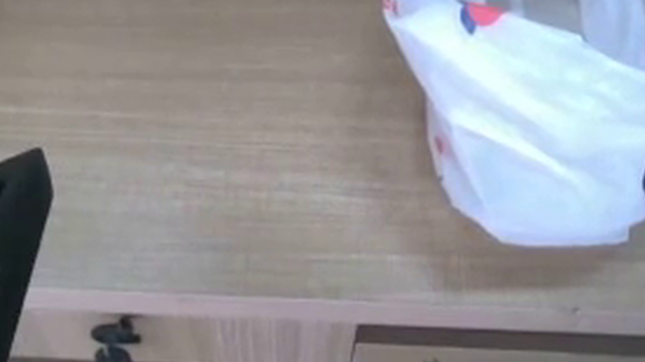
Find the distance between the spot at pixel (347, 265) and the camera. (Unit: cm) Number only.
45.3
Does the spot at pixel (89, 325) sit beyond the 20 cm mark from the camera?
yes
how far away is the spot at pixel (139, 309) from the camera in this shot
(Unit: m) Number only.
0.449
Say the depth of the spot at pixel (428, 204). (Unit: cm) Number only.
48.2
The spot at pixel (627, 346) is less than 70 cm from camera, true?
yes
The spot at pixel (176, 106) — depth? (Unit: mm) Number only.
516
